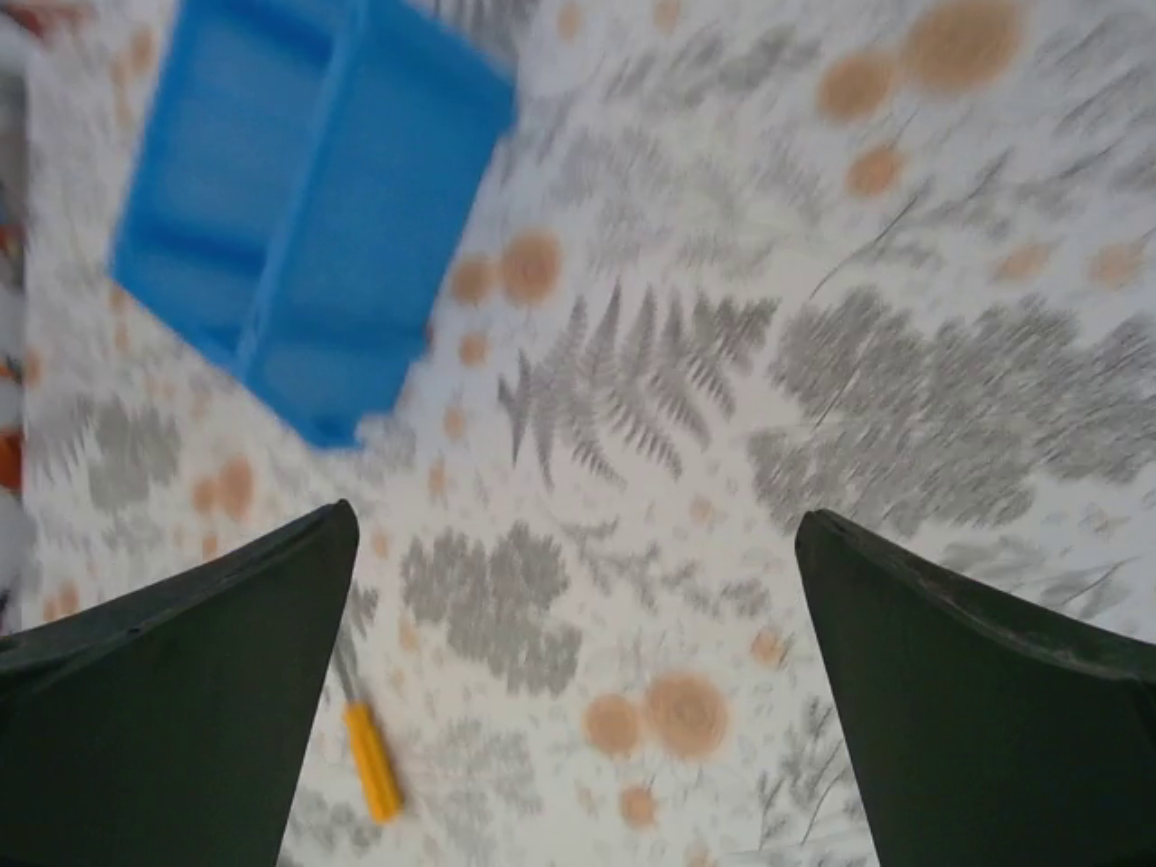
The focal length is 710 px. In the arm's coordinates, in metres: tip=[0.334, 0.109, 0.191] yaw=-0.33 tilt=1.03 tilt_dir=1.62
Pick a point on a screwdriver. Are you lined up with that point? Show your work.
Screwdriver: pixel (383, 799)
Where the gripper would land if lowered vertically: (803, 493)
Error right in the picture ≈ -0.239 m
Error up in the picture ≈ -0.182 m
Picture right, in the arm's axes = (cos(yaw), sin(yaw)) = (cos(-0.33), sin(-0.33)) = (0.946, -0.324)
Picture up, in the arm's axes = (-sin(yaw), cos(yaw)) = (0.324, 0.946)
Move = error right * picture right + error up * picture up = -0.239 * (0.946, -0.324) + (-0.182) * (0.324, 0.946) = (-0.285, -0.095) m
Goal = tip + move = (0.334, 0.109) + (-0.285, -0.095) = (0.049, 0.014) m
Distance to move = sqrt((-0.285)^2 + (-0.095)^2) = 0.300 m
Lined up (within 0.02 m)? 0.300 >= 0.02, so no
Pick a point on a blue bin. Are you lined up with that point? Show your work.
Blue bin: pixel (322, 134)
Where the gripper would land if lowered vertically: (803, 493)
Error right in the picture ≈ -0.172 m
Error up in the picture ≈ 0.154 m
Picture right, in the arm's axes = (cos(yaw), sin(yaw)) = (cos(-0.33), sin(-0.33)) = (0.946, -0.324)
Picture up, in the arm's axes = (-sin(yaw), cos(yaw)) = (0.324, 0.946)
Move = error right * picture right + error up * picture up = -0.172 * (0.946, -0.324) + 0.154 * (0.324, 0.946) = (-0.113, 0.201) m
Goal = tip + move = (0.334, 0.109) + (-0.113, 0.201) = (0.221, 0.310) m
Distance to move = sqrt((-0.113)^2 + 0.201^2) = 0.231 m
Lined up (within 0.02 m)? 0.231 >= 0.02, so no
